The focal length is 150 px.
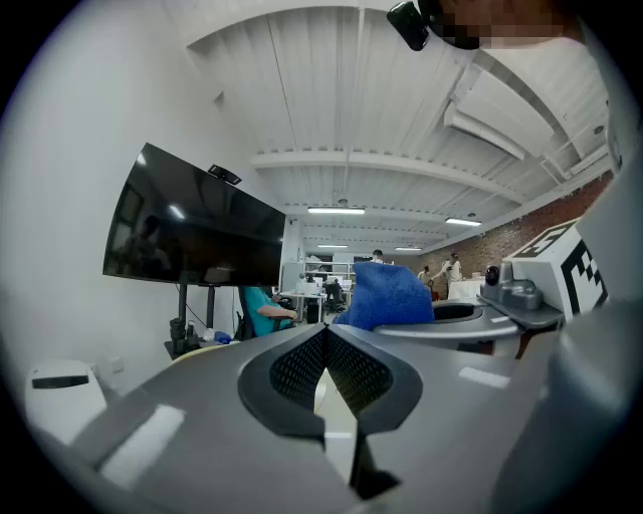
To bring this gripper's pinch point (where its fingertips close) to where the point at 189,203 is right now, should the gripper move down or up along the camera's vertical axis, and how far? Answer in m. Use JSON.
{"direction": "up", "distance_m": 0.334}

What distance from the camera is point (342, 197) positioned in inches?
127.58

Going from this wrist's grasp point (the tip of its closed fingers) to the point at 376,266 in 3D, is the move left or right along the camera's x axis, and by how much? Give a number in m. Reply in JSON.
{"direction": "right", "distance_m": 0.044}

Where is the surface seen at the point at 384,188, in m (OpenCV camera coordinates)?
(1.208, -1.258, 2.767)

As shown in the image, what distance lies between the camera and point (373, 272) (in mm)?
139

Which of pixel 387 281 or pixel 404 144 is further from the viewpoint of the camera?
pixel 404 144

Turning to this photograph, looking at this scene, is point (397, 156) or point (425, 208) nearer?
point (397, 156)

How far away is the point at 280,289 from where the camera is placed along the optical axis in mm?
3594

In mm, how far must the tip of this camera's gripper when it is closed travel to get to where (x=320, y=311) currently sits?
3258

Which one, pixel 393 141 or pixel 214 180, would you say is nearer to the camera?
pixel 214 180

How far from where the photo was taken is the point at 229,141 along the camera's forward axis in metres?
1.45

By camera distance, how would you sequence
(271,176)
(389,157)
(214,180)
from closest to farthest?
1. (214,180)
2. (389,157)
3. (271,176)

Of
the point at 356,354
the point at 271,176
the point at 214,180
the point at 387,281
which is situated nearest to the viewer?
the point at 356,354

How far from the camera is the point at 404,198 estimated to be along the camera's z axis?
9.828ft

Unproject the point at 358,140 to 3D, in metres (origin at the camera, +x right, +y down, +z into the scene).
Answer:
(0.471, -1.517, 1.761)

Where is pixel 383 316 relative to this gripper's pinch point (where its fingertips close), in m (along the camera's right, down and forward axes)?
(0.040, 0.000, 0.002)

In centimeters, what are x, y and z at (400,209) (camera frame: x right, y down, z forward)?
(191.2, -104.8, 346.3)

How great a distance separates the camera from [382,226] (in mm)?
4514

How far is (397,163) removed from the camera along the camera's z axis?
1.89 m

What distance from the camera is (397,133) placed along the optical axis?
154.8 cm

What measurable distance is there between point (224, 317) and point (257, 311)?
2.123ft

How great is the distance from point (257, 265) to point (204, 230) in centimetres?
48.1

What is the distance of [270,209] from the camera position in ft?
4.21

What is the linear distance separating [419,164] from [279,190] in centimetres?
268.3

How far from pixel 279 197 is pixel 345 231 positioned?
226.3 cm

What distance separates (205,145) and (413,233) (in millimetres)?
5176

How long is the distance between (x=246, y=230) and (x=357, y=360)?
117.9 cm
